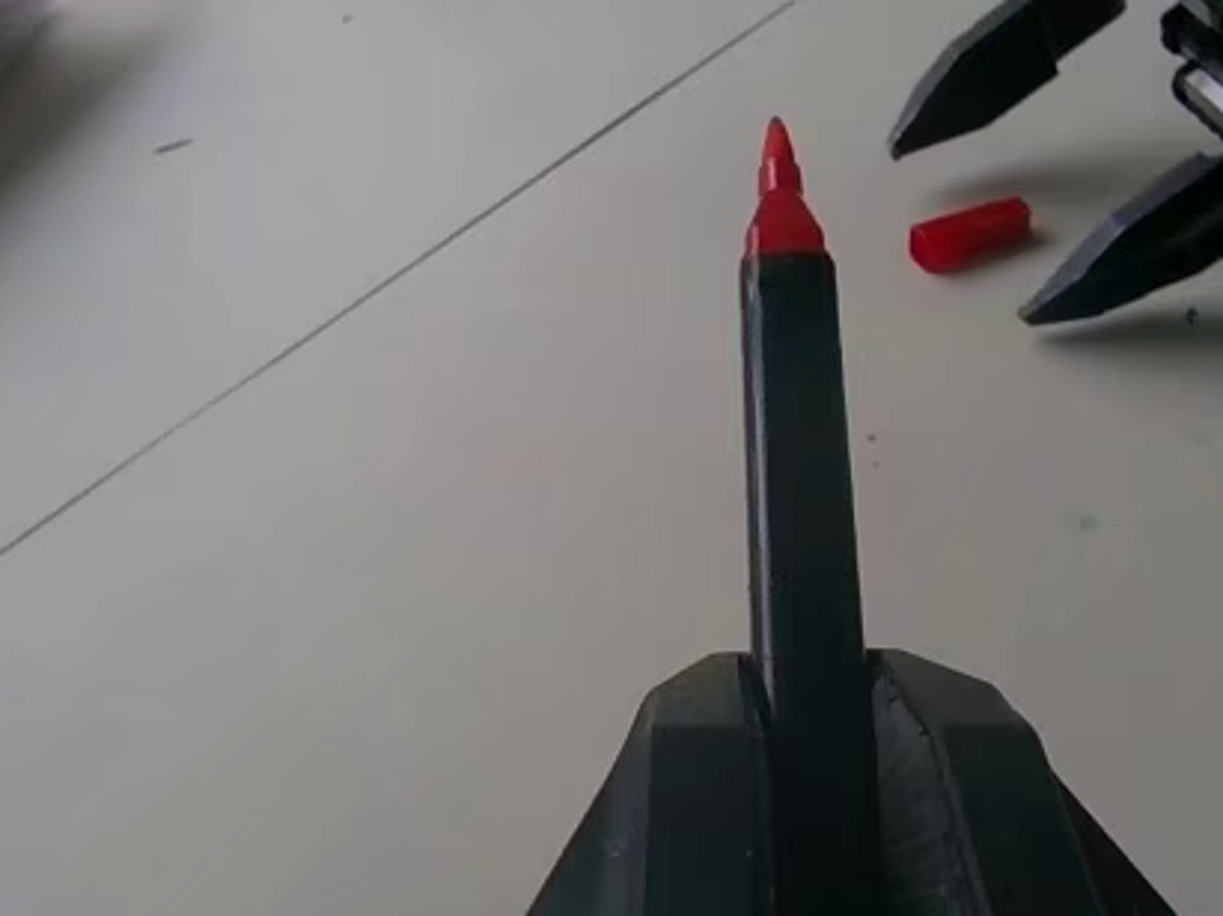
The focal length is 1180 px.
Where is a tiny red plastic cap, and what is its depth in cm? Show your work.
Pixel: (947, 245)
Edge pixels: (911, 255), (1030, 216)
Apparent span = √((1030 - 911)² + (255 - 216)²) = 125 px
Actual span ≈ 3.2 cm
Depth = focal length × actual span / apparent span = 1180 × 3.2 / 125 = 30.2 cm
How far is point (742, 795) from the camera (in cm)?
7.2
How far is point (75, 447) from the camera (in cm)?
26.8
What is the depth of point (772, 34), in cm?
37.6
